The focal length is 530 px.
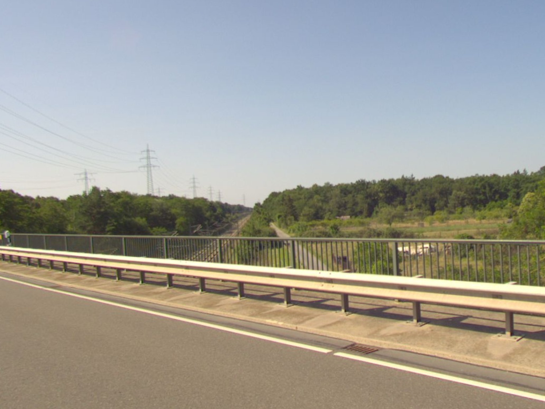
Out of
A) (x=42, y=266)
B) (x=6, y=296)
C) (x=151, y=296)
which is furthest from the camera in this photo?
(x=42, y=266)

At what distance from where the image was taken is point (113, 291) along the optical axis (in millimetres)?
12263

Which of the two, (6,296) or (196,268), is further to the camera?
(6,296)

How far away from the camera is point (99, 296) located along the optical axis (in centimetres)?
1202

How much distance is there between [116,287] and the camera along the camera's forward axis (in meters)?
12.9

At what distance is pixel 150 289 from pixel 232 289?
6.97 feet

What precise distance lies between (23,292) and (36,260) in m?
6.30

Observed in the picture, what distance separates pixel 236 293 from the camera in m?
10.4

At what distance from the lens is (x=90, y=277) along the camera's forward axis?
50.8 ft

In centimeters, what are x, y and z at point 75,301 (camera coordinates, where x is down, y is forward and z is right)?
(190, 1131, -391)

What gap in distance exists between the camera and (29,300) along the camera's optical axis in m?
11.8

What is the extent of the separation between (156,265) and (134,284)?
175cm

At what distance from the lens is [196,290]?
11301mm

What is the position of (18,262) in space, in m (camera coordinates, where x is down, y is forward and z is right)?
(2.27, 22.62, -9.92)

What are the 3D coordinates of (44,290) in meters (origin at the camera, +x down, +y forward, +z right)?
(2.04, 13.78, -5.46)

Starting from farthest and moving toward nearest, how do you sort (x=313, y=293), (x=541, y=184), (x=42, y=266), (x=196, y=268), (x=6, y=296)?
1. (x=42, y=266)
2. (x=541, y=184)
3. (x=6, y=296)
4. (x=196, y=268)
5. (x=313, y=293)

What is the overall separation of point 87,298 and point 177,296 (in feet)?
7.41

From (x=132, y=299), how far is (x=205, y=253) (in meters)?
1.85

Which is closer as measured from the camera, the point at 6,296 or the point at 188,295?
the point at 188,295

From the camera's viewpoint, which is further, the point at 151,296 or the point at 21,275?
the point at 21,275

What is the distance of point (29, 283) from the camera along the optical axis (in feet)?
51.2

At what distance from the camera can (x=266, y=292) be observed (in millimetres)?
10270

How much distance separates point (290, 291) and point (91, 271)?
9.18 m
